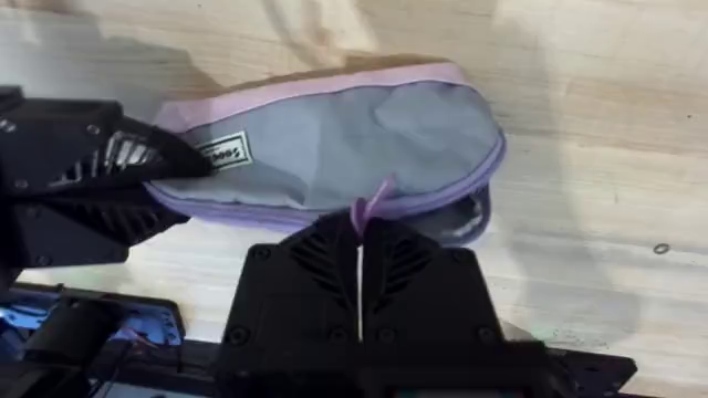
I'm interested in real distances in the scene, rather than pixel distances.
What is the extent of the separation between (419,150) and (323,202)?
6.0 cm

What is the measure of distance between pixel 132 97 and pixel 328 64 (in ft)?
0.478

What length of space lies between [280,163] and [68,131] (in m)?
0.104

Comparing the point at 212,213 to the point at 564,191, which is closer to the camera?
the point at 212,213

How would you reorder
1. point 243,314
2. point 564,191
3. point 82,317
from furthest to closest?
point 82,317 → point 564,191 → point 243,314

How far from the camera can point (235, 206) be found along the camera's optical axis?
0.738 feet

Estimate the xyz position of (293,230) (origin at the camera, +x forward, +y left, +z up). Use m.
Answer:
(0.231, 0.037, -0.021)

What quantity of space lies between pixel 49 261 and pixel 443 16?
0.264m

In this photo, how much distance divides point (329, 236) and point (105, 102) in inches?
6.02

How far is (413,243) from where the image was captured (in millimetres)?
155

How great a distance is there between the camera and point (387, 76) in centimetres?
24.3

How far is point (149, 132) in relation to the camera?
0.220m

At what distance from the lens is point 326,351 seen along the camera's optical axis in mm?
100

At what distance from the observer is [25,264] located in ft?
0.716

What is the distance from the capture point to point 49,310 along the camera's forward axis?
17.23 inches

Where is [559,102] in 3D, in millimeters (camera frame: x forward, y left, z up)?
(270, -134, 61)

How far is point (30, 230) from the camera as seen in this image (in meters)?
0.211

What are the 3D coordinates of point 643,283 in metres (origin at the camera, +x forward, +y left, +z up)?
(0.367, -0.258, -0.082)

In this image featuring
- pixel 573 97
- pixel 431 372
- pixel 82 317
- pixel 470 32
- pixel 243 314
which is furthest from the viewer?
pixel 82 317

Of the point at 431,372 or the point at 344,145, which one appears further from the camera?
the point at 344,145

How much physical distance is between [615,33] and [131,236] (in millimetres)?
311

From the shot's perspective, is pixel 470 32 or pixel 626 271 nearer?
pixel 470 32

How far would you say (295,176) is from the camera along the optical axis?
0.762ft
